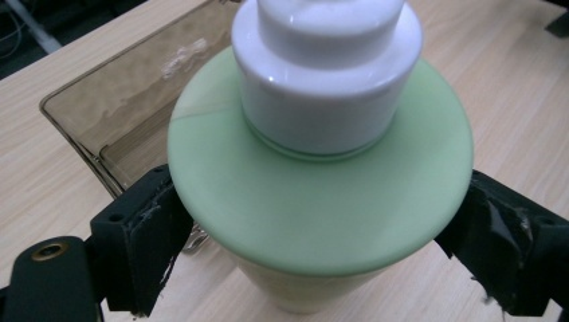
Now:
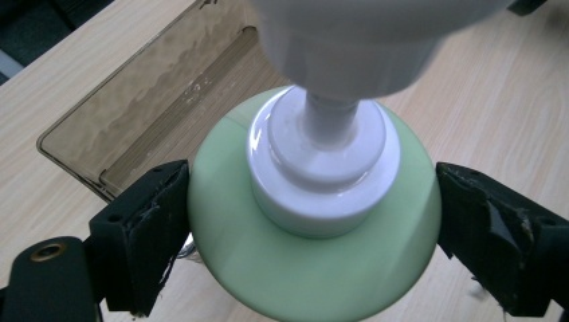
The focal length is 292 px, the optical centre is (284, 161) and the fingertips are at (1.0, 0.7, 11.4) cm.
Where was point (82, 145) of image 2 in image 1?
[88, 115]
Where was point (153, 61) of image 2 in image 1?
[168, 44]
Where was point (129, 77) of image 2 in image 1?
[143, 55]
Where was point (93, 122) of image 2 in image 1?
[102, 94]
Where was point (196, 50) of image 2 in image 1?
[215, 43]
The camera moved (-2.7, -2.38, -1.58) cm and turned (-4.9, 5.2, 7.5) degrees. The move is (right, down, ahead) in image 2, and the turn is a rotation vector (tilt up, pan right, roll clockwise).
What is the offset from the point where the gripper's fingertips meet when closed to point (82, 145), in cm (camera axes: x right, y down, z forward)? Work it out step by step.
Same point in image 1: (88, 115)
Lens distortion: small
With the camera's turn undone = (88, 115) rotated by (4.9, -5.2, -7.5) degrees = (37, 115)
Shift in x = 37 - 82 = -45 px
Pixels from centre = 37 - 284 = -247 px
Depth = (focal length * move right - pixels from centre * move ahead) / shift = (292 * (-2.7) - (-247) * (-1.58)) / (-45) = (-788.4 - 390.26) / (-45) = -1178.66 / (-45) = 26.2 cm
Right of the camera ≈ -18.3 cm
Down from the camera ≈ -1.4 cm
From the fingertips = (right, down, depth) - fingertips = (-18.3, -1.4, 26.2) - (1.0, 0.7, 11.4) = (-19.3, -2.1, 14.8) cm
Is that point where the fingertips would close? no
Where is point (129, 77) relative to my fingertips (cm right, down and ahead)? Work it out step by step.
Same point in image 1: (143, 55)
Lens distortion: small
With the camera's turn undone = (143, 55) rotated by (4.9, -5.2, -7.5) degrees = (87, 42)
Shift in x = 87 - 129 = -42 px
Pixels from centre = 87 - 284 = -197 px
Depth = (focal length * move right - pixels from centre * move ahead) / shift = (292 * (-2.7) - (-197) * (-1.58)) / (-42) = (-788.4 - 311.26) / (-42) = -1099.66 / (-42) = 26.2 cm
Right of the camera = (x - centre x) * depth / focal length = (129 - 284) * 26.2 / 292 = -13.9 cm
Down from the camera = (y - centre y) * depth / focal length = (77 - 161) * 26.2 / 292 = -7.5 cm
From the fingertips = (right, down, depth) - fingertips = (-13.9, -7.5, 26.2) - (1.0, 0.7, 11.4) = (-14.9, -8.2, 14.8) cm
Is that point where the fingertips would close? no
